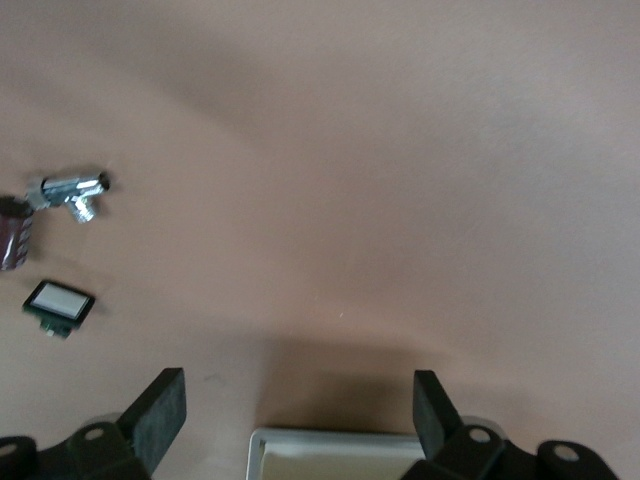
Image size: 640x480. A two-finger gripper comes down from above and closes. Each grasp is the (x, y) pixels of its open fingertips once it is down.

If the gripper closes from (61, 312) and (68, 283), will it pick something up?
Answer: Yes

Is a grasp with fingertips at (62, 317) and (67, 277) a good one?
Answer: Yes

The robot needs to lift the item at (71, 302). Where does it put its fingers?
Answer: [[18, 297], [112, 308]]

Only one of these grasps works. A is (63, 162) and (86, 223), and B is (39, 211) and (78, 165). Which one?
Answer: A

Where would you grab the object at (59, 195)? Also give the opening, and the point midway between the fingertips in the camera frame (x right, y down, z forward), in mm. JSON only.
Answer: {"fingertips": [[60, 162], [91, 224]], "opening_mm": 58, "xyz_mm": [-203, -40, 316]}

